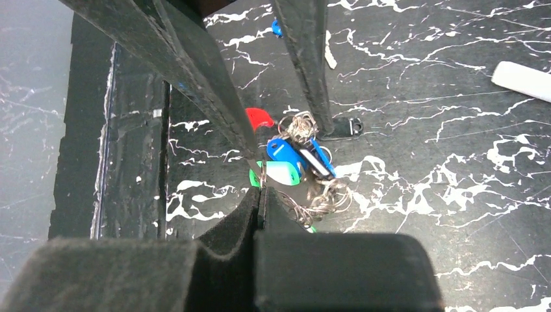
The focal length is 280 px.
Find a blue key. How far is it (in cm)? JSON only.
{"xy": [280, 151], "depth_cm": 25.7}
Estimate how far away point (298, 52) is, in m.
0.101
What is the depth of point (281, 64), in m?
0.304
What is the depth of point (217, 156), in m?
0.287
